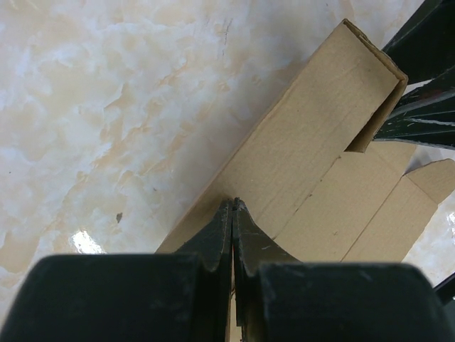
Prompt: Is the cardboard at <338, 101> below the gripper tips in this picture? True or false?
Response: False.

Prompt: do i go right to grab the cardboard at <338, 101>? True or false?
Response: True.

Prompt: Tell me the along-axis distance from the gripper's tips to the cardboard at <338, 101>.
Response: 5.1 centimeters.

